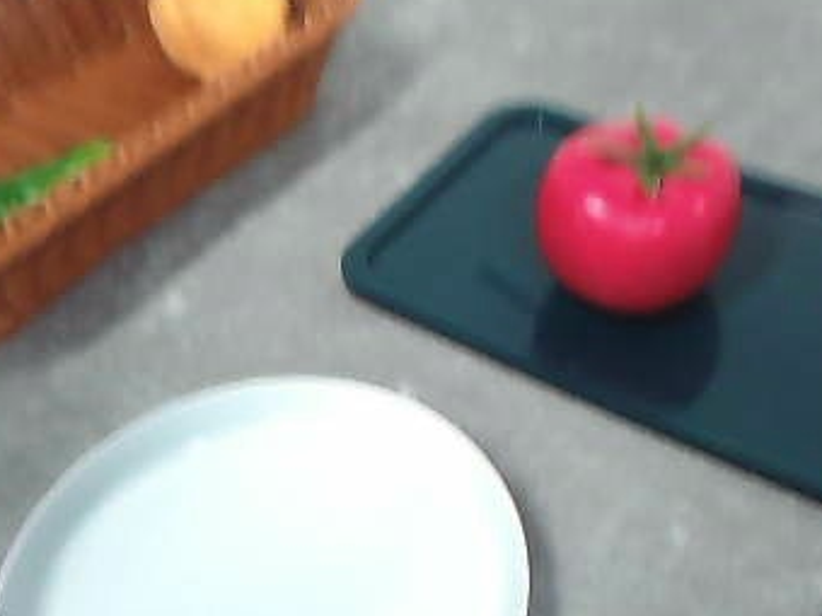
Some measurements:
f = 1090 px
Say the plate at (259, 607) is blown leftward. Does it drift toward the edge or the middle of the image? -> the edge
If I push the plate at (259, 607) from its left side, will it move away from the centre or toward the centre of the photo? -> toward the centre
